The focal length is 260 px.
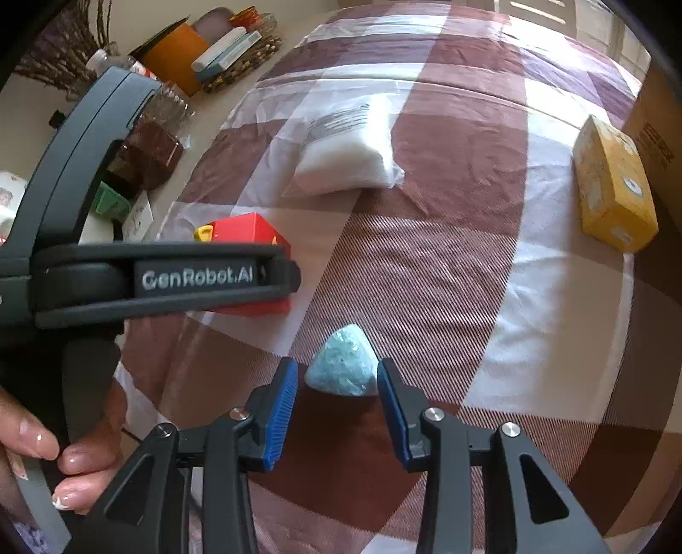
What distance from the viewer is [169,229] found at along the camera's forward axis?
9.38 inches

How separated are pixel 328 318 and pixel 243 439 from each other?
0.318ft

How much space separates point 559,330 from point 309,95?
29.6 cm

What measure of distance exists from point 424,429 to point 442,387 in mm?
63

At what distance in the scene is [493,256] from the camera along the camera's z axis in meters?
0.133

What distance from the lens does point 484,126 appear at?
148mm

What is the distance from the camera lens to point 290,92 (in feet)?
0.746

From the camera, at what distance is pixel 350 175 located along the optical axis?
14.7cm

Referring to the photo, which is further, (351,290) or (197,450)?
(351,290)

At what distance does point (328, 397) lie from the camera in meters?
0.148

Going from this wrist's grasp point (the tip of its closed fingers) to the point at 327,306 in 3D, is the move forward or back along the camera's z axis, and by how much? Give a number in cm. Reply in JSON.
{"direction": "forward", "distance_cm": 3.1}

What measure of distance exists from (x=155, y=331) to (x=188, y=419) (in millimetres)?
94

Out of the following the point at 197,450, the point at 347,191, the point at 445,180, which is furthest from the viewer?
the point at 347,191

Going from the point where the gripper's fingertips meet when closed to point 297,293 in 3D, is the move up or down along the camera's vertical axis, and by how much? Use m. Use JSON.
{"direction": "up", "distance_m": 0.037}

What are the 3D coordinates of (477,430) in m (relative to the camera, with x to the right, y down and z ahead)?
(0.049, 0.047, 0.072)

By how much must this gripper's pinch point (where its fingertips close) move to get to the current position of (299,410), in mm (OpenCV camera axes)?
(-24, 36, 23)

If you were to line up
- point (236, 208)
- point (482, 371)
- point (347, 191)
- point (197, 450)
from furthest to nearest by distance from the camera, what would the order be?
1. point (236, 208)
2. point (347, 191)
3. point (482, 371)
4. point (197, 450)

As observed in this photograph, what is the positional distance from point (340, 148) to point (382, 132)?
0.031 m

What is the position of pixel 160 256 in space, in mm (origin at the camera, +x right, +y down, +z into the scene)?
(-47, -10, 59)

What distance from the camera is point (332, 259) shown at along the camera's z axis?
0.166m

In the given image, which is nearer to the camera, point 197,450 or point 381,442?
point 197,450

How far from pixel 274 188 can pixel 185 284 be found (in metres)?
0.156

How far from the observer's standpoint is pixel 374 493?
4.92 inches

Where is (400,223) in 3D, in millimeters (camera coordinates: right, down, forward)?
(41, -44, 156)

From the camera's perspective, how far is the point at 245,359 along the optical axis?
172mm

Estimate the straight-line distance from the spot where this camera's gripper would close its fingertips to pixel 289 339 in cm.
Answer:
4.7

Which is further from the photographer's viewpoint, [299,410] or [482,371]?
[299,410]
